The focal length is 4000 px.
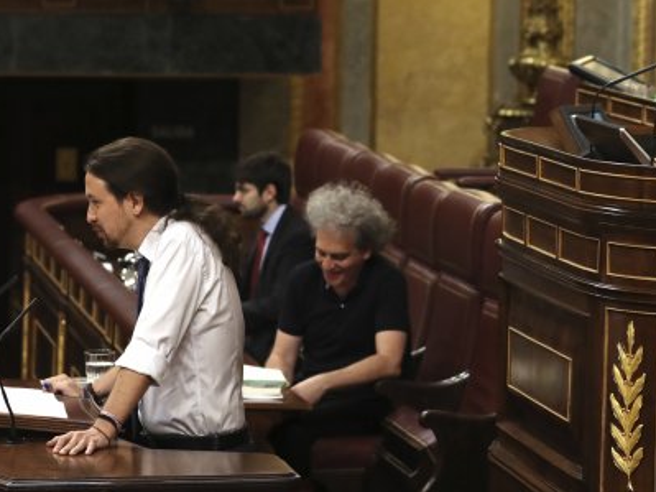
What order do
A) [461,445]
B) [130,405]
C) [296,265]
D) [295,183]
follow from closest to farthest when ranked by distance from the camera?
[130,405] → [461,445] → [296,265] → [295,183]

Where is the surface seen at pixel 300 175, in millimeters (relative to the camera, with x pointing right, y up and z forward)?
(-136, 343, 19432)

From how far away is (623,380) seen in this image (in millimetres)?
9376

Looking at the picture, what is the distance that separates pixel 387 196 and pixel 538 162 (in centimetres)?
522

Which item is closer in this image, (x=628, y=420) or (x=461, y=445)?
(x=628, y=420)

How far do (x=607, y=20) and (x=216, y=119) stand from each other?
238 centimetres

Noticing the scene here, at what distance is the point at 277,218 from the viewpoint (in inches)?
589

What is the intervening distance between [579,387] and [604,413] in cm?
26

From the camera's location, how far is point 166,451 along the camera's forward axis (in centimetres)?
889

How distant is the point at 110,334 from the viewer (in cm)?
1319

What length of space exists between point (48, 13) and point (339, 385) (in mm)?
9727

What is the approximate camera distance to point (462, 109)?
24.8 m

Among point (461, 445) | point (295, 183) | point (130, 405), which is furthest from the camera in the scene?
point (295, 183)

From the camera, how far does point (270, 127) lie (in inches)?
939

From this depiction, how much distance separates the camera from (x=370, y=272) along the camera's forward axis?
12580 millimetres

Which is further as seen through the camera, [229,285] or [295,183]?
[295,183]

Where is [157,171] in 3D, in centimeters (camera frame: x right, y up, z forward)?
(-39, 17, 904)

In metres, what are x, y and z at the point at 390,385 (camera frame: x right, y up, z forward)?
(0.19, -0.42, 12.09)

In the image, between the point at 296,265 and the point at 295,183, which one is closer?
the point at 296,265

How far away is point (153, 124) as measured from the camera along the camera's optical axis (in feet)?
77.3

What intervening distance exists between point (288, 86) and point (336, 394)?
11.7 m

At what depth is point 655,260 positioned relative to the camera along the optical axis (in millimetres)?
9247

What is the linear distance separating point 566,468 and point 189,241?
4.72ft
